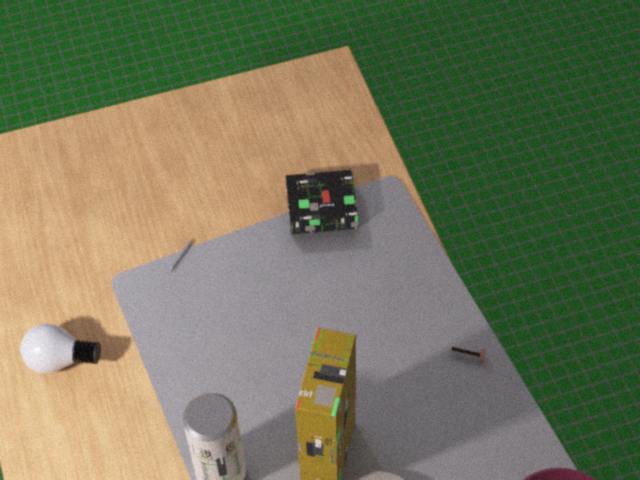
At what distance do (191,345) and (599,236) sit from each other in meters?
1.349

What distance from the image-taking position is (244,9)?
115.86 inches

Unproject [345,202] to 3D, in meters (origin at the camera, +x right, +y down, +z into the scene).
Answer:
(0.031, -0.045, 1.489)

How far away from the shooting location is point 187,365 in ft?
4.579

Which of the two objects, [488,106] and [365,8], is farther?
[365,8]

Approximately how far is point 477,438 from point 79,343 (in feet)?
1.472

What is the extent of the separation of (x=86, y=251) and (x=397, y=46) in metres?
1.520

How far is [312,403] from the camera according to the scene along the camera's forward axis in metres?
1.157

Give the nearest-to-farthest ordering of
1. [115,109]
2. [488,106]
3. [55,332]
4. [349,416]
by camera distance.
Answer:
[349,416] < [55,332] < [115,109] < [488,106]

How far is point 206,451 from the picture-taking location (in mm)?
1217

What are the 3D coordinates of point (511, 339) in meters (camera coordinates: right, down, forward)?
(0.372, 0.193, 2.408)

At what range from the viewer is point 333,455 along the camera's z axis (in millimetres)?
1219

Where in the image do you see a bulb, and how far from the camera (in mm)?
(56,349), 1358 mm

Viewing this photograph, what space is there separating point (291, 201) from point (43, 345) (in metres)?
0.341

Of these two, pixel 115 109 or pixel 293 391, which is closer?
pixel 293 391

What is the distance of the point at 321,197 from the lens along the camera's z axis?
1.494 meters

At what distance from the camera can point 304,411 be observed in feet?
3.791

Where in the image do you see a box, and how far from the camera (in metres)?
(321, 202), 1.489 metres

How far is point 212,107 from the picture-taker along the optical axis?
161.8 centimetres
